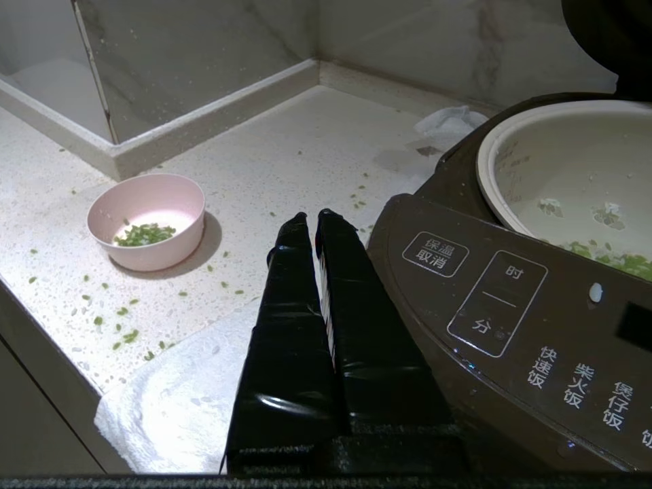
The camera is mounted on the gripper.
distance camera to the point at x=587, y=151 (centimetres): 35.9
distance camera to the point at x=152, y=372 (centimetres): 33.2
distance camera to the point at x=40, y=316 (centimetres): 37.1
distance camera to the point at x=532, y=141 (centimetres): 33.9
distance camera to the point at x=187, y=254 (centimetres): 42.6
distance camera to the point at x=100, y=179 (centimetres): 52.6
